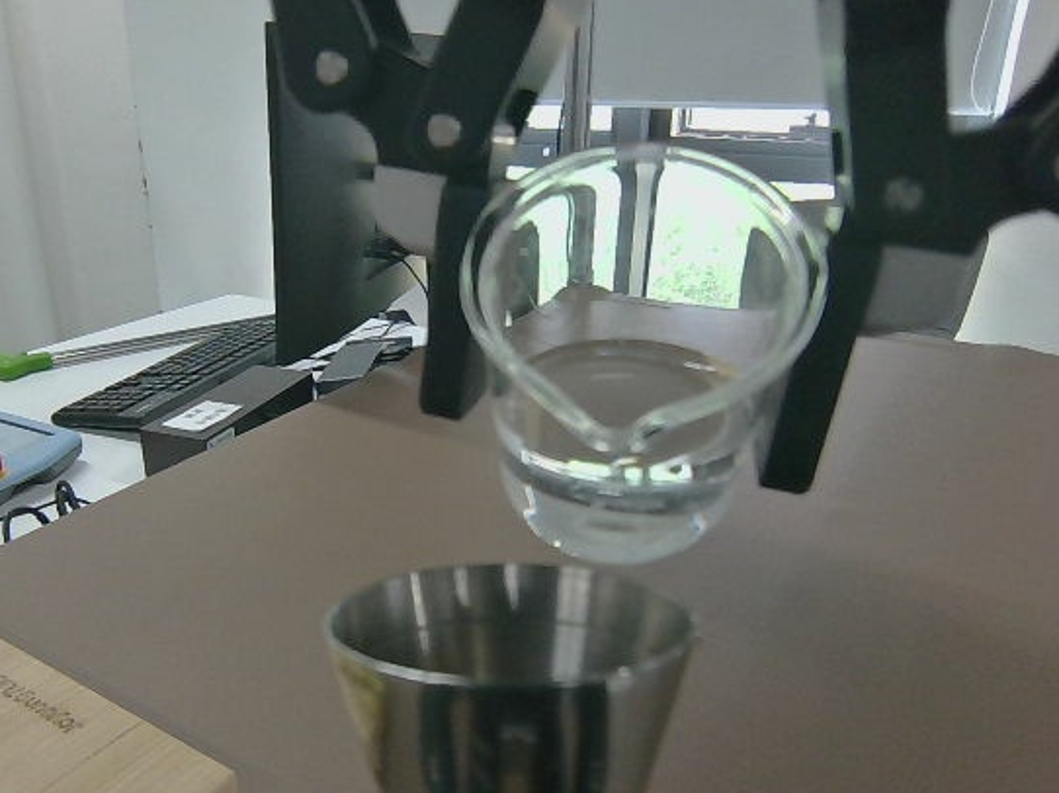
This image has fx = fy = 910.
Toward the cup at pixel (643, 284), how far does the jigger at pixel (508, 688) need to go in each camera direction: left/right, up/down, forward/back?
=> Right by 2 centimeters; up by 5 centimeters; forward by 3 centimeters.
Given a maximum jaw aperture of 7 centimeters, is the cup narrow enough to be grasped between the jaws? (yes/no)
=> Yes.
